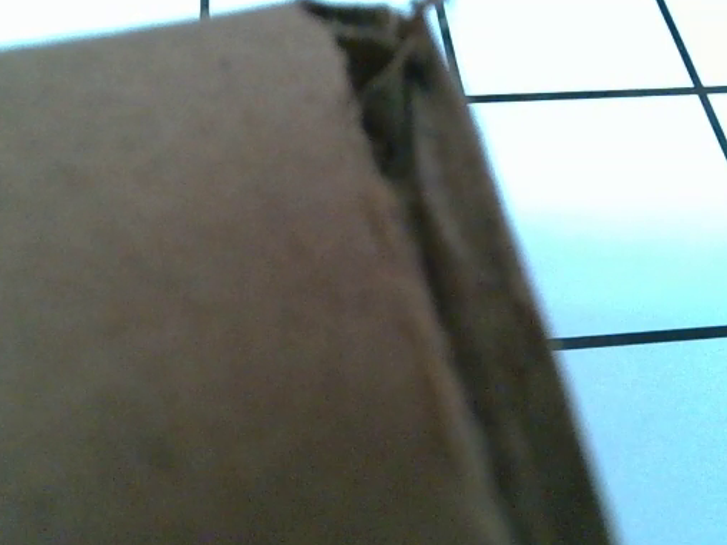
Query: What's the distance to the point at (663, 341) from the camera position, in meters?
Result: Approximately 0.189 m
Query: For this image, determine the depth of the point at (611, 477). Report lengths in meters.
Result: Approximately 0.170 m
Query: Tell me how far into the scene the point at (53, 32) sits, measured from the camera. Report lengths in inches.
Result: Approximately 8.6 in
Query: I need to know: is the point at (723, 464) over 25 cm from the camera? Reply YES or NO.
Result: NO
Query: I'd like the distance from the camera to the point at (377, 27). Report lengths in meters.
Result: Approximately 0.244 m
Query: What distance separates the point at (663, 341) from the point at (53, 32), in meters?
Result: Approximately 0.255 m
